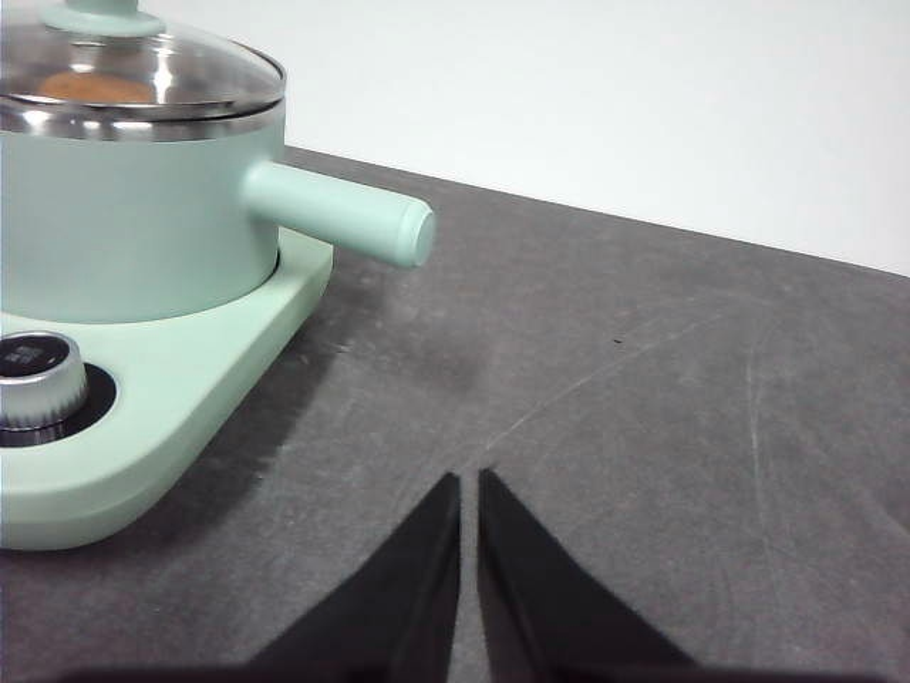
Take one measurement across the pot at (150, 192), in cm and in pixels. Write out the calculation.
Real span: about 12.6 cm
Opposite edges: (217, 39), (217, 305)
Apparent span = 305 - 39 = 266 px
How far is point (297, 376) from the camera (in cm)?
35.9
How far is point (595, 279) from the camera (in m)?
0.550
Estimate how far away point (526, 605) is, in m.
0.076
